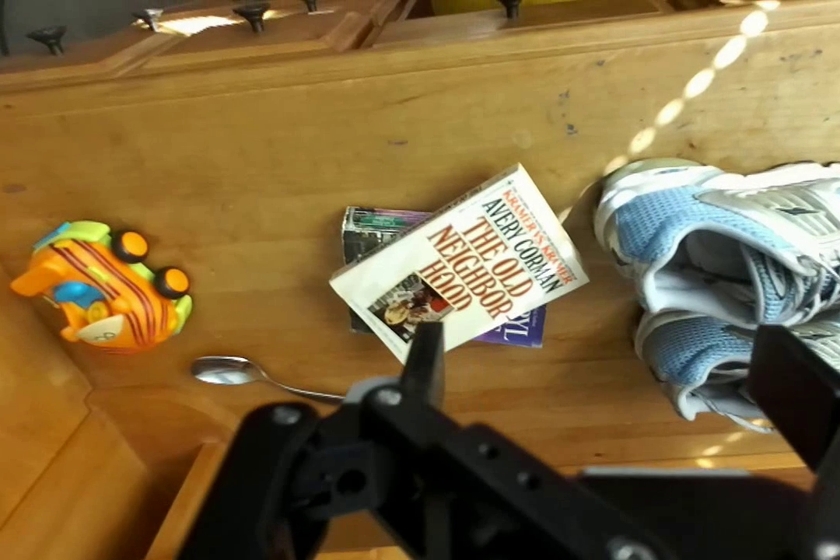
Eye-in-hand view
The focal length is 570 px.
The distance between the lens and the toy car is eighteen inches.
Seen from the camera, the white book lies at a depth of seventeen inches.
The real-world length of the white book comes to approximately seven inches.
